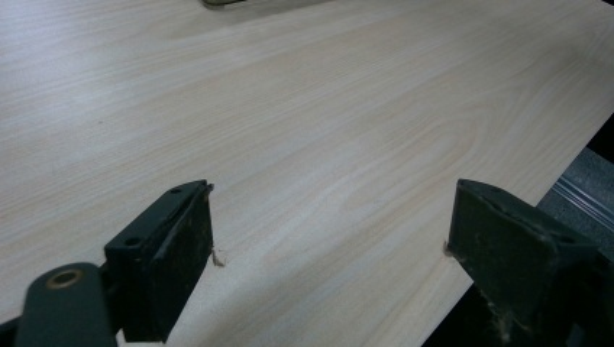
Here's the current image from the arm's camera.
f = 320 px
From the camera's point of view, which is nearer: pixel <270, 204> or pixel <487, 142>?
Pixel <270, 204>.

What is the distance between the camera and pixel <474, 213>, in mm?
83 mm.

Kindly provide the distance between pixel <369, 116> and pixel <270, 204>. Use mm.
95 mm.

